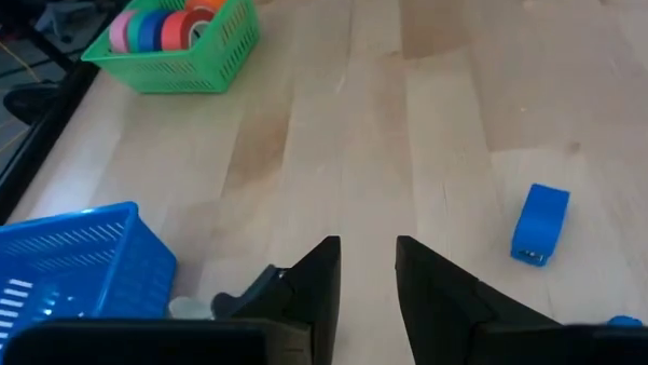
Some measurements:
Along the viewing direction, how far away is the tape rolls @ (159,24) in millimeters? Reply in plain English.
It's roughly 317 mm from the lens.
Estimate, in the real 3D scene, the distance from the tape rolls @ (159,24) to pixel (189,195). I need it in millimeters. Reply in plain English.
Close to 163 mm.
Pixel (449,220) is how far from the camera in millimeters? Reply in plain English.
I'd estimate 193 mm.
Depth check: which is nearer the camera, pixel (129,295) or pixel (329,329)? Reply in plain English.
Pixel (329,329) is in front.
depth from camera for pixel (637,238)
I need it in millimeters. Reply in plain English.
About 158 mm from the camera.
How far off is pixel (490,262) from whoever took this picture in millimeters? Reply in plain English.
Close to 174 mm.
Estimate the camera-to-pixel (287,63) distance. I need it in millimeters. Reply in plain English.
Approximately 326 mm.
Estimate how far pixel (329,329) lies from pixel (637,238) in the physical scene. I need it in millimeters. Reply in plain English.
They're about 167 mm apart.
